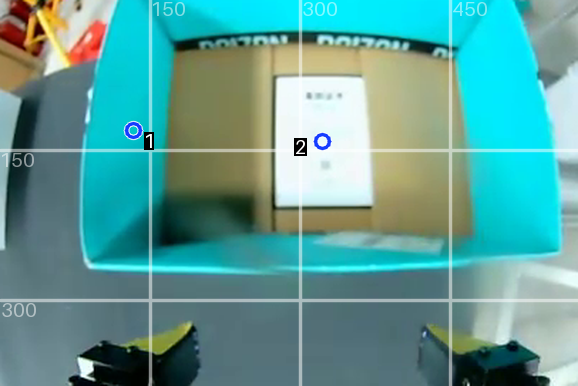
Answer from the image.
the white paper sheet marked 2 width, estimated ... 0.115m
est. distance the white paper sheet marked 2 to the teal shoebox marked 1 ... 0.214m
